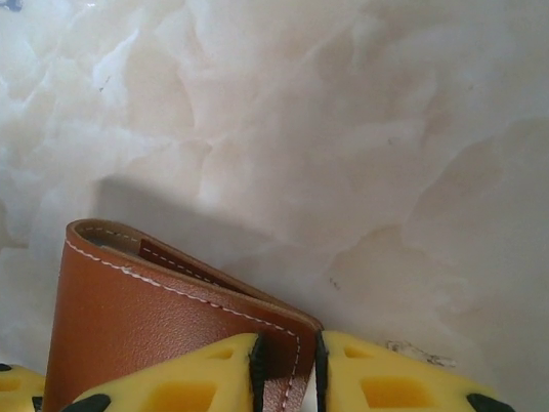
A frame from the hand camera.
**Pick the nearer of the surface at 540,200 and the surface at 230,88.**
The surface at 540,200.

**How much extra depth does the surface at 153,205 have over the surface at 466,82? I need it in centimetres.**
Around 4.4cm.

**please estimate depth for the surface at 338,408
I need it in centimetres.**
Around 6.5cm.

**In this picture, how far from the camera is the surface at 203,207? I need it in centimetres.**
Around 10.7cm.

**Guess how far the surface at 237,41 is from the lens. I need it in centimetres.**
Around 9.0cm.

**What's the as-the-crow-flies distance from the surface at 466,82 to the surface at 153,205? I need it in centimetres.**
Around 8.5cm.

